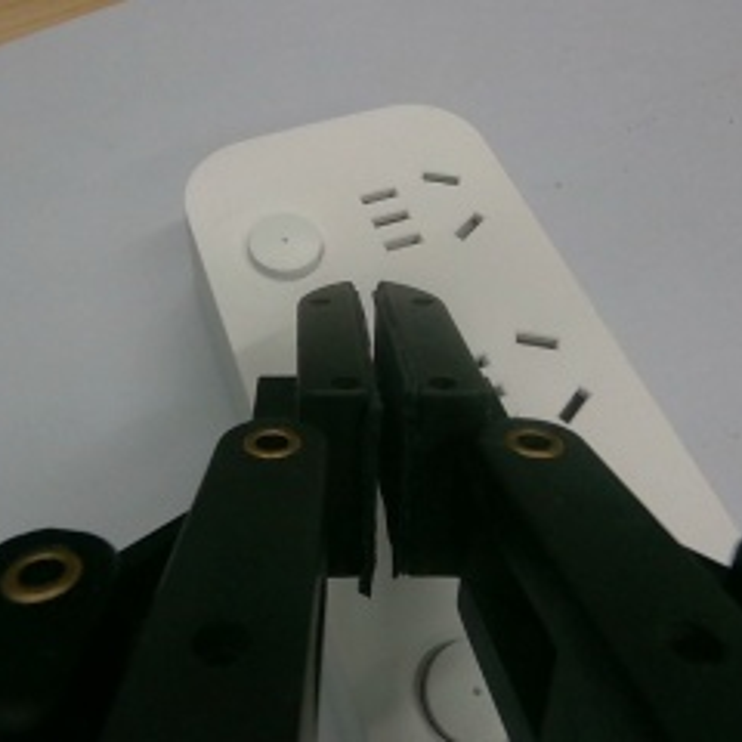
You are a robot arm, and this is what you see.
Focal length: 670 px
How wide must the gripper open to fit around the round button at 282,242?
14 millimetres

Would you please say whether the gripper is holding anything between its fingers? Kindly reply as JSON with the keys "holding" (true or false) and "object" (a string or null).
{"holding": false, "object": null}

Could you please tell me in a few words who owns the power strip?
Sorry, the photo can't show that.

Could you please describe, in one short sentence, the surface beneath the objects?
It is a plain, smooth, pale bluish-grey surface.

